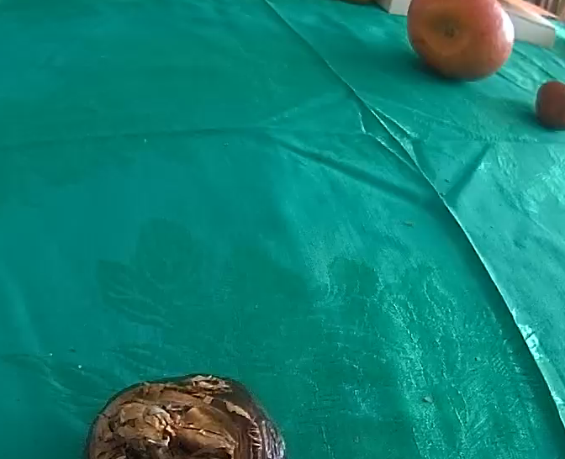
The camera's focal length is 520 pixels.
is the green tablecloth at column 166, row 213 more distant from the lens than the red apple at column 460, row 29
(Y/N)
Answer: N
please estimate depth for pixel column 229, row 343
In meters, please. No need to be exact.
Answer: That's 0.14 m.
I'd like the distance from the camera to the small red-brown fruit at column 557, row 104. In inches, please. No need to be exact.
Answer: Somewhere near 11 in.
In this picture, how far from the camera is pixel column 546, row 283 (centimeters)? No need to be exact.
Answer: The depth is 18 cm.
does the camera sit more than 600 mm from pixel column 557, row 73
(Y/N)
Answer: N
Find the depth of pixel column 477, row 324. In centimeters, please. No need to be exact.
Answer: Somewhere near 16 cm.
